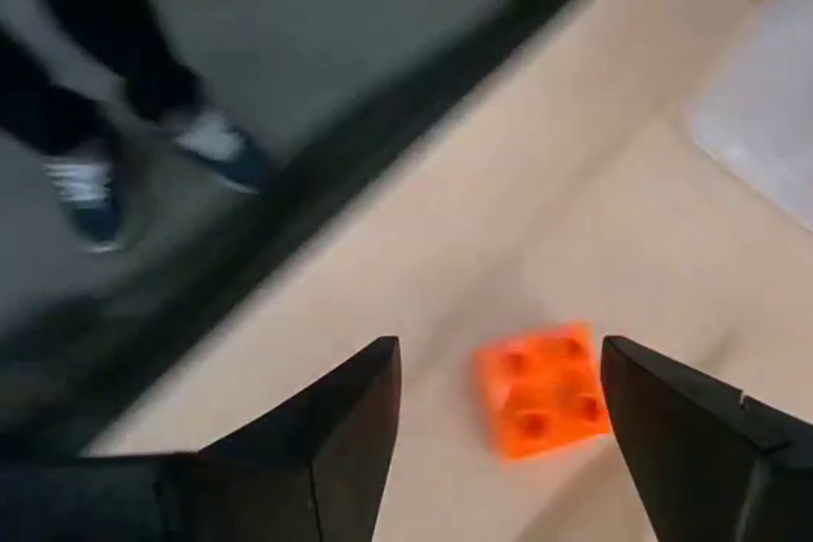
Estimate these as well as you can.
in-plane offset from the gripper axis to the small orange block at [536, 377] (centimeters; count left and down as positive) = (-1, 2)
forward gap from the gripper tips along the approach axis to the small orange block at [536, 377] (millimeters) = 23
